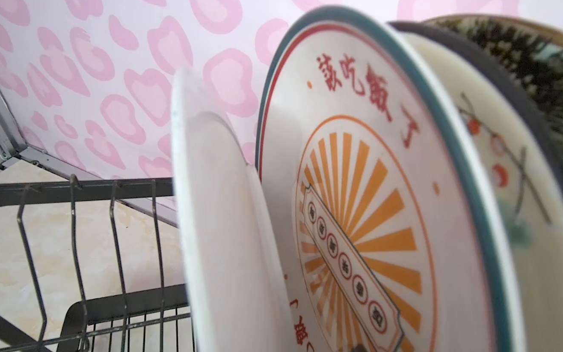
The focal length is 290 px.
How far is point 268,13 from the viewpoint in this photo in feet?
0.95

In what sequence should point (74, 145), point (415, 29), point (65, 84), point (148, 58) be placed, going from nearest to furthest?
point (415, 29) → point (148, 58) → point (65, 84) → point (74, 145)

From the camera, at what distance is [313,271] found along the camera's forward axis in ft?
0.56

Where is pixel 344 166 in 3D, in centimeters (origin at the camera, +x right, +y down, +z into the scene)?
(2.8, -0.4, 12.5)

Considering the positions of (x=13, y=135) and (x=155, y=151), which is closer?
(x=155, y=151)

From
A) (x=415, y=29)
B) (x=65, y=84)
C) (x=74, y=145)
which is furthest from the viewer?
(x=74, y=145)

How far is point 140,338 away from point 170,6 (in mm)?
359

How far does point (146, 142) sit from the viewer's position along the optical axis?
45.2cm

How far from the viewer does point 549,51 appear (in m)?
0.08

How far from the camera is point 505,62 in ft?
0.28

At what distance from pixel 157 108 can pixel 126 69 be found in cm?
5.3

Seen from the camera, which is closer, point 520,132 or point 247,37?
point 520,132

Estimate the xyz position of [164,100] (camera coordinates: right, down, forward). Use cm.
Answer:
(-15.0, -9.0, 39.4)

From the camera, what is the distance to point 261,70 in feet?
1.06

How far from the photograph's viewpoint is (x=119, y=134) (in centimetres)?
46.3

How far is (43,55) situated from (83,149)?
14.4cm

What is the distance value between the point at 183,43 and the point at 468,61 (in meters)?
0.33

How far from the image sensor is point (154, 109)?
1.345ft

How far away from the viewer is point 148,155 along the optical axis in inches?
18.40

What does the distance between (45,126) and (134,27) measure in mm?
296

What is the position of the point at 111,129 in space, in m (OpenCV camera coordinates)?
(-0.256, -0.063, 0.463)

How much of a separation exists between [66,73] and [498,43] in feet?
1.66
